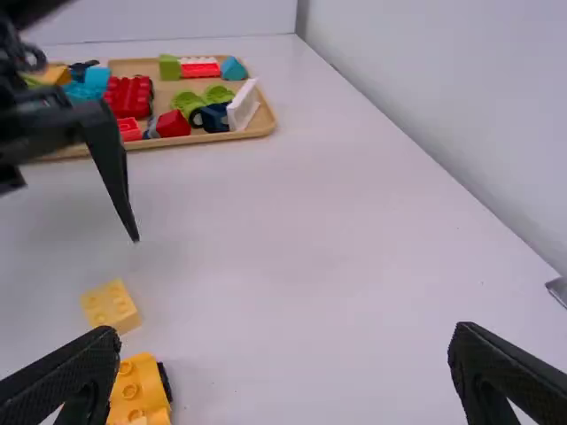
Question: With respect to the TCP, which is closer, the block at (107, 305) or the yellow brick at (138, 397)?
Answer: The yellow brick.

